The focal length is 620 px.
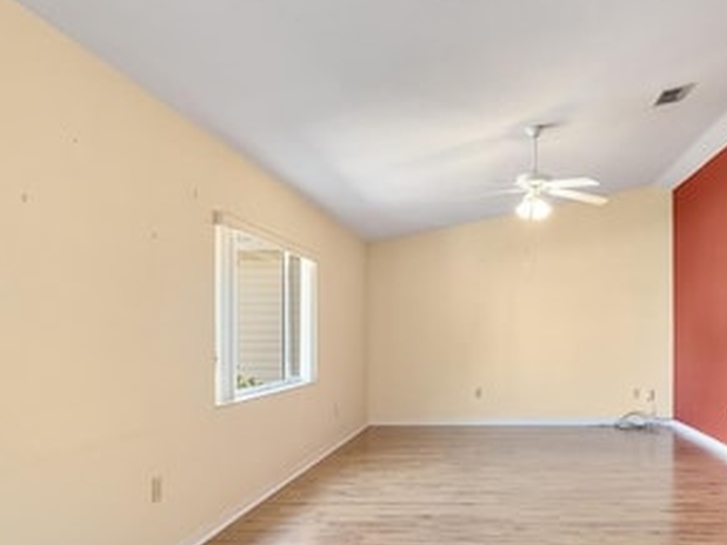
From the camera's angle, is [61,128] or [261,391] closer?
[61,128]

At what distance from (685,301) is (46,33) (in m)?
6.65

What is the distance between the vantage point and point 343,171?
4.93 metres

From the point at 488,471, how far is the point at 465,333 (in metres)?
3.01

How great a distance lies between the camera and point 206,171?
12.9ft

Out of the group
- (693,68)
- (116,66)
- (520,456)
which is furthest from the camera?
(520,456)

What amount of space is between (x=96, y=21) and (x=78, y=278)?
38.8 inches

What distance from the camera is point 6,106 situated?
2543 mm

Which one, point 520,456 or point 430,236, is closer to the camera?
point 520,456

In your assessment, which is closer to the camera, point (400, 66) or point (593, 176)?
point (400, 66)

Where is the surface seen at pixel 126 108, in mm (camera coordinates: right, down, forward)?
(-1005, -714, 3206)

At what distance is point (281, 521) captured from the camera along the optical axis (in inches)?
160

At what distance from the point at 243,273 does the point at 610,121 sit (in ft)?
10.5

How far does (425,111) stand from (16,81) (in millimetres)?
2061

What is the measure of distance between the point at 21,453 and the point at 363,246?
6006 millimetres

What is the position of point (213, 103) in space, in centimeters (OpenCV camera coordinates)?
(-70, -84, 352)

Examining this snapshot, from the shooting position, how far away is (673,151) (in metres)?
5.90

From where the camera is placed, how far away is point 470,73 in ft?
11.1

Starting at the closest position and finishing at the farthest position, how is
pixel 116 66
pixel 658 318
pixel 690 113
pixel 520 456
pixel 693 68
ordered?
pixel 116 66 < pixel 693 68 < pixel 690 113 < pixel 520 456 < pixel 658 318

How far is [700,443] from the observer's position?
6.02 meters

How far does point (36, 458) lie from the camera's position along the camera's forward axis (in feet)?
8.47

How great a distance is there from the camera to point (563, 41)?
3101 millimetres

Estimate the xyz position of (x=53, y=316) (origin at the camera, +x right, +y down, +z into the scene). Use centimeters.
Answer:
(-114, 19, 271)
